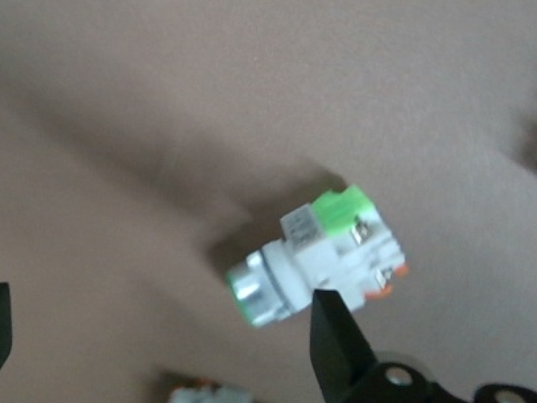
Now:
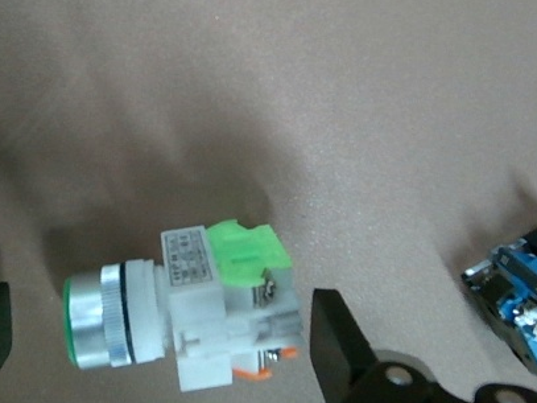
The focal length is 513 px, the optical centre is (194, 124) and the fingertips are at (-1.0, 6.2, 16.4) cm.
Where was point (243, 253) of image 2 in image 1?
[339, 210]
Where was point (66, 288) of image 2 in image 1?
[228, 278]
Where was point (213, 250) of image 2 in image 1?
[317, 216]
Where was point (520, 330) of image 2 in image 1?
out of view
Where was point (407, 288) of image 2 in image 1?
[489, 192]
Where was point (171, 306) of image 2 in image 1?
[299, 263]
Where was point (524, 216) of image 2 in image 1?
out of view
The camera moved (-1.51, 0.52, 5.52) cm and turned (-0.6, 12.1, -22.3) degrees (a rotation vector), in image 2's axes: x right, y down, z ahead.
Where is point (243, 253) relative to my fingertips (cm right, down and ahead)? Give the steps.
Same point in image 1: (339, 210)
Lens distortion: small
With the camera's turn undone = (339, 210) rotated by (0.6, -12.1, 22.3) degrees = (189, 229)
Parallax in x = 189 - 243 = -54 px
Pixels from centre = 189 - 194 = -5 px
Depth = (focal length * move right - pixels from centre * move ahead) / parallax = (513 * (-1.51) - (-5) * 5.52) / (-54) = (-774.63 - (-27.6)) / (-54) = -747.03 / (-54) = 13.8 cm
Right of the camera = (x - centre x) * depth / focal length = (243 - 194) * 13.8 / 513 = 1.3 cm
Down from the camera = (y - centre y) * depth / focal length = (253 - 124) * 13.8 / 513 = 3.5 cm
From the fingertips = (right, down, depth) - fingertips = (1.3, 3.5, 13.8) - (-1.0, 6.2, 16.4) = (2.3, -2.7, -2.6) cm
Between the fingers? no
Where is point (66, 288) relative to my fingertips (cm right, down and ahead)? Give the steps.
Same point in image 1: (228, 278)
Lens distortion: small
With the camera's turn undone = (228, 278) rotated by (0.6, -12.1, 22.3) degrees = (60, 256)
Parallax in y = 256 - 288 = -32 px
Pixels from centre = 256 - 124 = 132 px
Depth = (focal length * move down - pixels from centre * move ahead) / parallax = (513 * 0.52 - 132 * 5.52) / (-32) = (266.76 - 728.64) / (-32) = -461.88 / (-32) = 14.4 cm
Right of the camera = (x - centre x) * depth / focal length = (66 - 194) * 14.4 / 513 = -3.6 cm
Down from the camera = (y - centre y) * depth / focal length = (288 - 124) * 14.4 / 513 = 4.6 cm
From the fingertips = (right, down, depth) - fingertips = (-3.6, 4.6, 14.4) - (-1.0, 6.2, 16.4) = (-2.6, -1.6, -2.0) cm
Between the fingers? no
